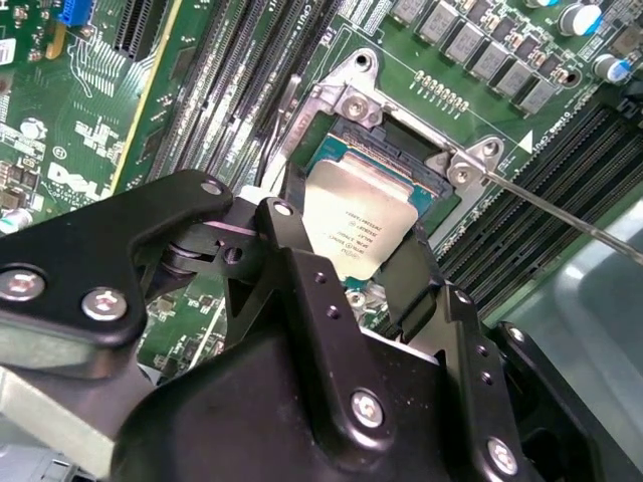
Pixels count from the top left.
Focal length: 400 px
Query: closer to camera: the point at [105, 181] or the point at [71, 441]?
Result: the point at [71, 441]
Query: Find the distance between the point at [577, 295] and the camera. Give it in inches.
Result: 6.4 inches
Query: The point at [569, 245] or the point at [598, 378]: which one is farther away from the camera?
Result: the point at [569, 245]
Query: how far apart the point at [569, 245] and the point at [71, 441]
Give it in inches.
Result: 7.0 inches
